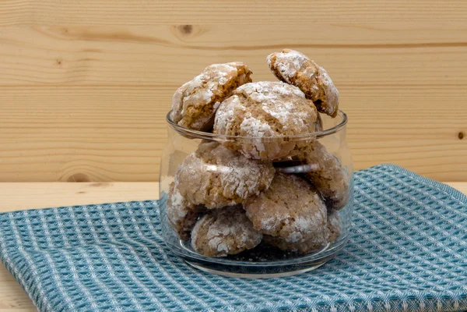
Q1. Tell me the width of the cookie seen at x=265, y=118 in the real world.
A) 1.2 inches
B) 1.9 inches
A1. B)

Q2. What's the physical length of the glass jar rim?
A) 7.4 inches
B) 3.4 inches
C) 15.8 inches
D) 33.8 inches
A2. B)

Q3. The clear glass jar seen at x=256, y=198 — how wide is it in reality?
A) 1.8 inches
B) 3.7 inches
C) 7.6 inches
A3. B)

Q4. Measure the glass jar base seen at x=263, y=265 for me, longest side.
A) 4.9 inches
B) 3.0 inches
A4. B)

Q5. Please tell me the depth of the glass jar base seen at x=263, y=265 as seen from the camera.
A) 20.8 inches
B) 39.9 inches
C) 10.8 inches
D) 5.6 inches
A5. A)

